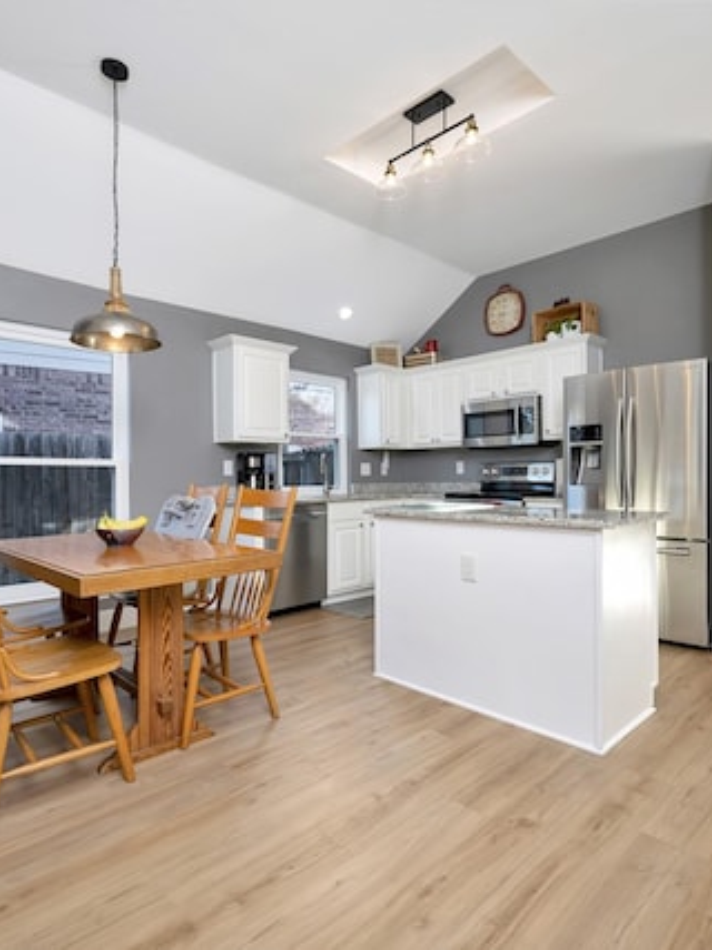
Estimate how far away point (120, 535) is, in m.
2.615
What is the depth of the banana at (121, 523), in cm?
262.1
